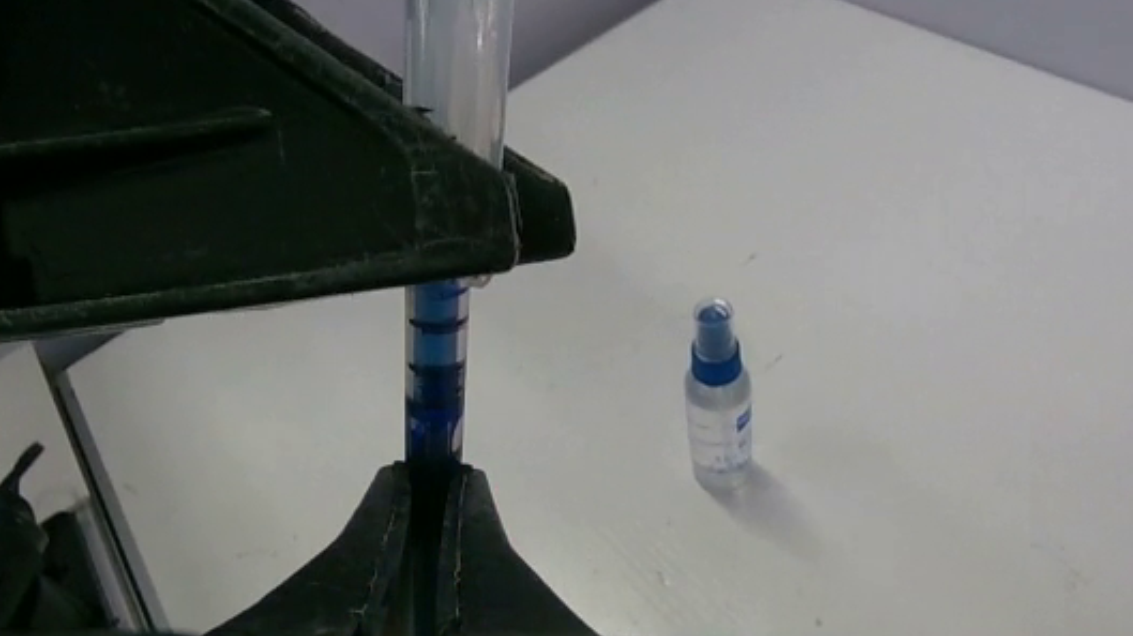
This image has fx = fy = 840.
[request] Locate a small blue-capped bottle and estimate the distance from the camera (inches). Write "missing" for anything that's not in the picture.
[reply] (718, 410), 15.8 inches
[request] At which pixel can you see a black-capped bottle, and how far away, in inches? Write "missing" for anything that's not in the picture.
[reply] missing
